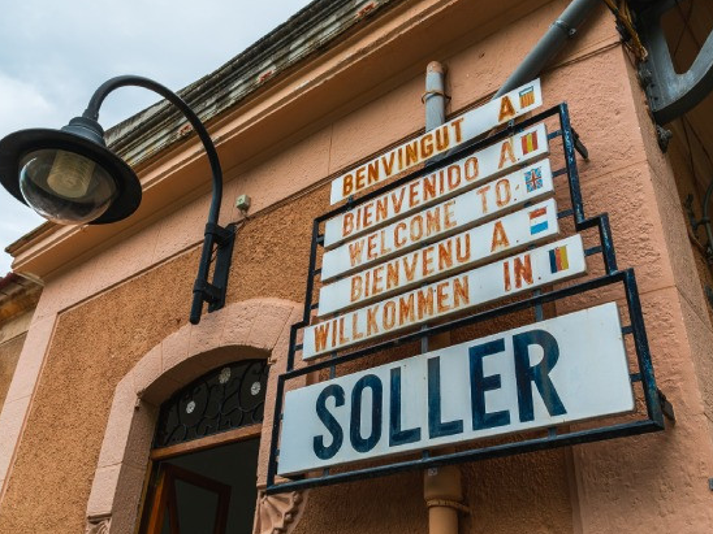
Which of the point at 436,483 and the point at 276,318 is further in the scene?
the point at 276,318

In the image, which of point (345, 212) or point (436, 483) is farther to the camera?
point (345, 212)

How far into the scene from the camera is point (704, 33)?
3.76 meters

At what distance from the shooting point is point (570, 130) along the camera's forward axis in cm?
281

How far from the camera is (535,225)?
2.63 meters

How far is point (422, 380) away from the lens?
267 centimetres

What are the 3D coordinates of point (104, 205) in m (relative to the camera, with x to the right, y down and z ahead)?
(-1.37, -0.33, 3.62)

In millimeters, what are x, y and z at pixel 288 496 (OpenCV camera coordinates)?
(-319, 1070, 3127)

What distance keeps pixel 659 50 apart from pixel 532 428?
81.6 inches

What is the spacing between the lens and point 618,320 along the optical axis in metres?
2.25

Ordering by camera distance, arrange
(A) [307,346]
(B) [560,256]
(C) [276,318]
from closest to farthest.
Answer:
1. (B) [560,256]
2. (A) [307,346]
3. (C) [276,318]

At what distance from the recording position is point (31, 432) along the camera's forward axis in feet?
16.3

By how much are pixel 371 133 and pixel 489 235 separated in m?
1.57

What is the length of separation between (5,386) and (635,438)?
6.12m

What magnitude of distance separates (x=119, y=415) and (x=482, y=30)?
10.6 feet

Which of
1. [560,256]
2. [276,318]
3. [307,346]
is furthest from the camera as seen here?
[276,318]

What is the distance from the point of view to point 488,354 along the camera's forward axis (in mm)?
2530

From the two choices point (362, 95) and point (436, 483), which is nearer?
point (436, 483)

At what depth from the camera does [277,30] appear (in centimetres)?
500

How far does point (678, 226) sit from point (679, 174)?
27.5 inches

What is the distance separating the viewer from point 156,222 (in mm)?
5258

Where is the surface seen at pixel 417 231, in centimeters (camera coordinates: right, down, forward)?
(27, -16, 306)

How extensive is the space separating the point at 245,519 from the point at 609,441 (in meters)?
5.41
